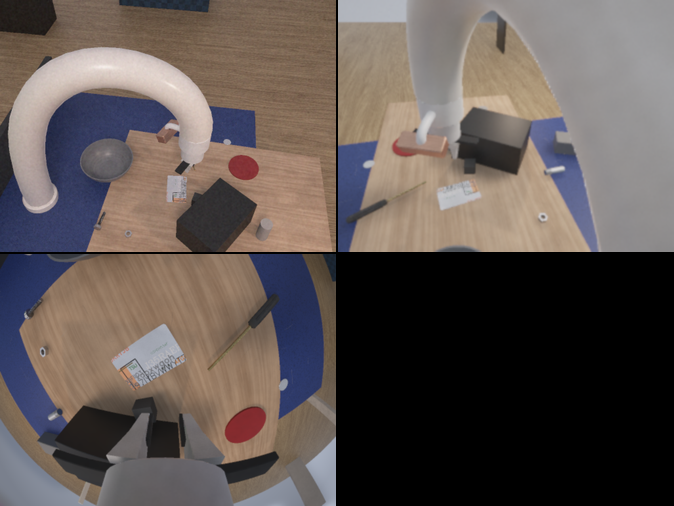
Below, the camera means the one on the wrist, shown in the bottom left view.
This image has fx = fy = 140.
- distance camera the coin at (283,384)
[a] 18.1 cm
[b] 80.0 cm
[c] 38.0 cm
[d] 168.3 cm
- a
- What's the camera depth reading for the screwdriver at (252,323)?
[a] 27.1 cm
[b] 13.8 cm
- b
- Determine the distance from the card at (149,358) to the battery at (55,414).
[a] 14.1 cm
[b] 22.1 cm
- b
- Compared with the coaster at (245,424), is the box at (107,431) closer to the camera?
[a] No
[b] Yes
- b
